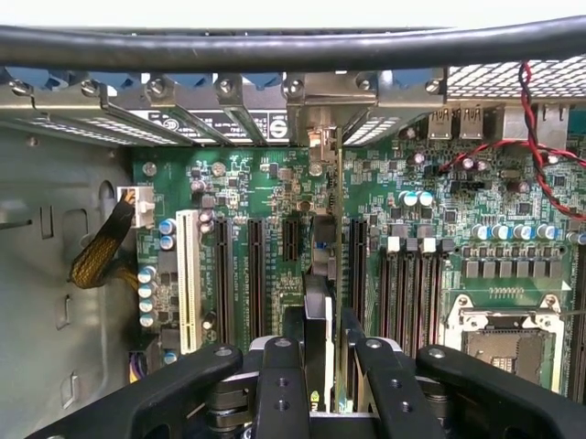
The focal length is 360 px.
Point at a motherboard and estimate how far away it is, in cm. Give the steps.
Pixel: (459, 258)
Edges: (138, 235), (576, 267)
Span in the image = sqrt((576 - 138)^2 + (267 - 235)^2) = 439 px
Real span: about 27.4 cm
Depth = focal length * real span / span in the image = 360 * 27.4 / 439 = 22.5 cm
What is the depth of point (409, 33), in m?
0.07
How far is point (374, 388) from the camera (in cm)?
8.2
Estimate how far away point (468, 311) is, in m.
0.22
